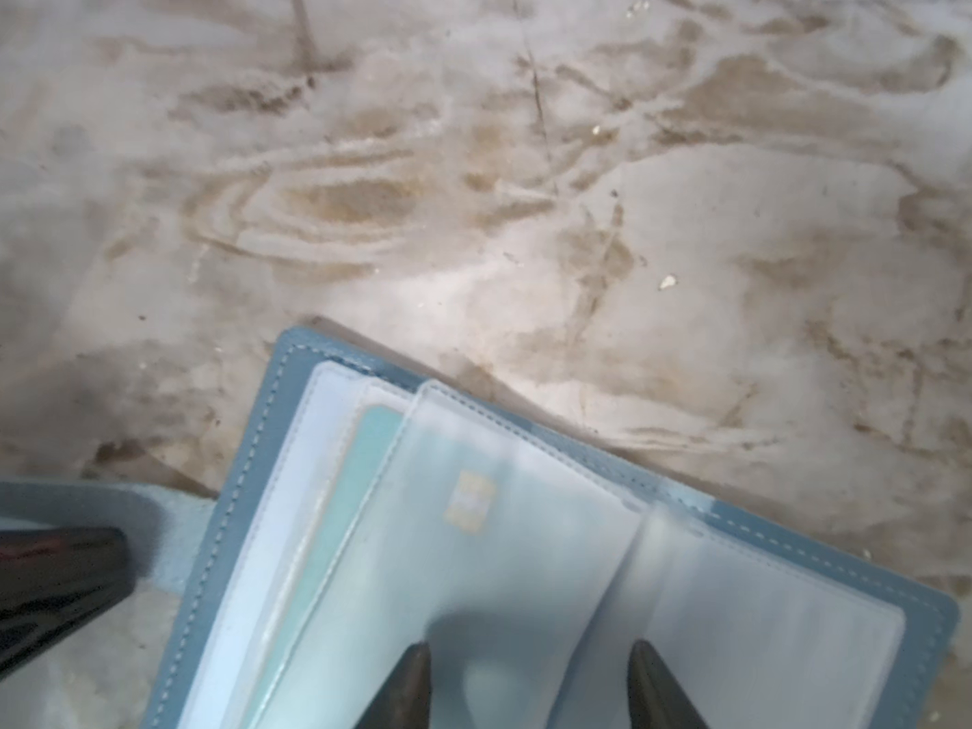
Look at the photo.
From the hand's current position, the wallet is to the left.
In the pointing direction, the distance still to close between the jaws and the wallet is 1.5 cm.
